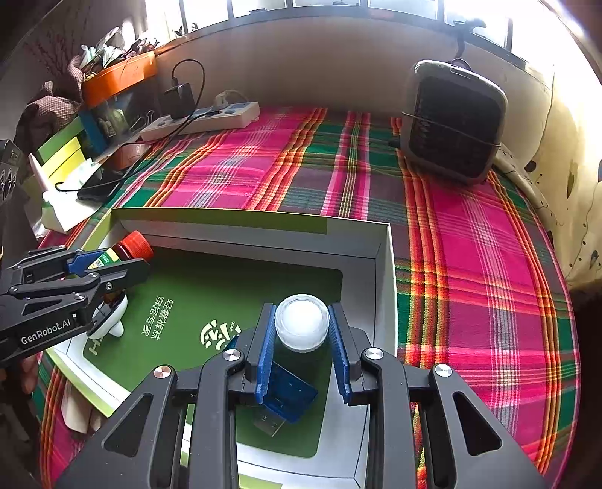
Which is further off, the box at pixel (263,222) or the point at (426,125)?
the point at (426,125)
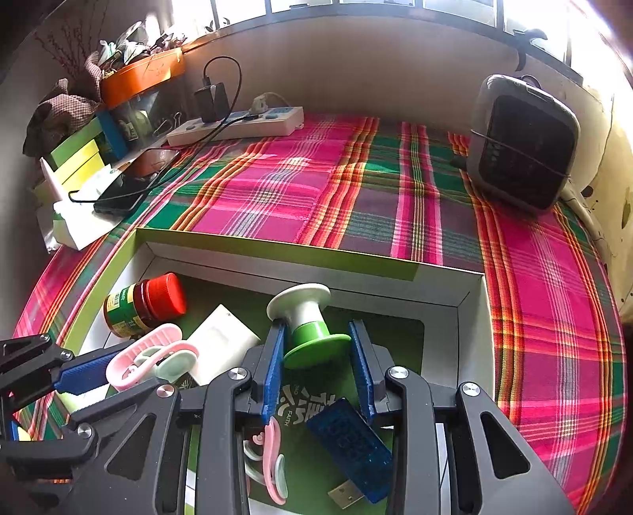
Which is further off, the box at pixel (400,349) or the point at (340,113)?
the point at (340,113)
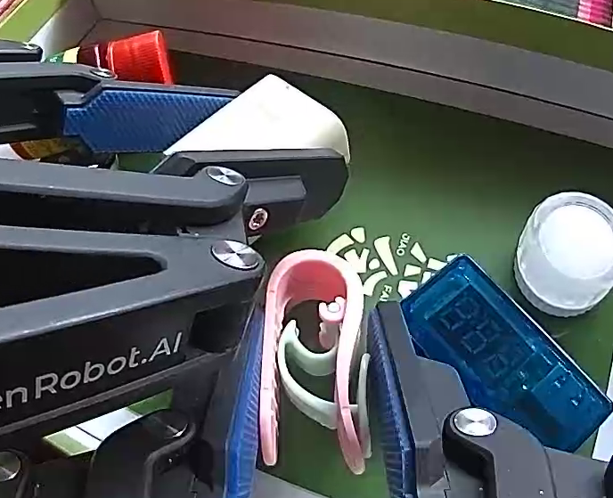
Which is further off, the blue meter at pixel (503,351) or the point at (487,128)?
the point at (487,128)
